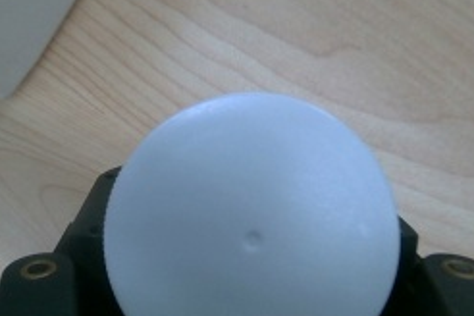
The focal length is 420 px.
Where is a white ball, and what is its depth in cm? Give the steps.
Location: (251, 237)
Edge pixels: (105, 238), (397, 238)
Apparent span = 397 - 105 = 292 px
Physical span ~ 4.7 cm
Depth = focal length * physical span / apparent span = 420 * 4.7 / 292 = 6.8 cm
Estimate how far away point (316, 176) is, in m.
0.067
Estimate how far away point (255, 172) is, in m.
0.067
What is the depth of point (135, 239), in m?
0.068
